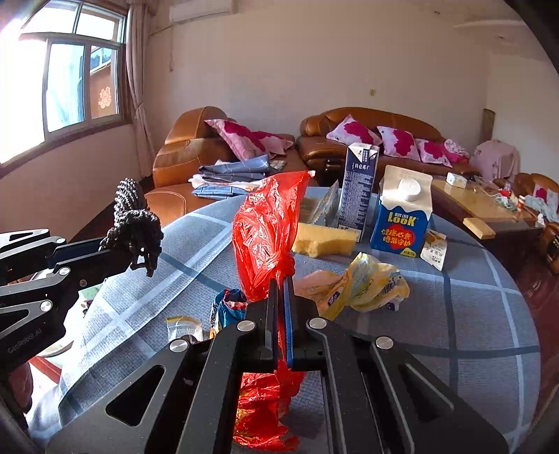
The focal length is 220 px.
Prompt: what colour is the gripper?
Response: the gripper is black.

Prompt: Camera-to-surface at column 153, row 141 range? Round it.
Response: 2.3 m

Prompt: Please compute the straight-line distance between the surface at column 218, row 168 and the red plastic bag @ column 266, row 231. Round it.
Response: 1.0 m

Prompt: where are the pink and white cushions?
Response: they're on the sofas at the back of the room.

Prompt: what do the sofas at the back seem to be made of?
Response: brown leather

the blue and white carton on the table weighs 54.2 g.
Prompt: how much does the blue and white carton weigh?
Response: it weighs 54.2 g.

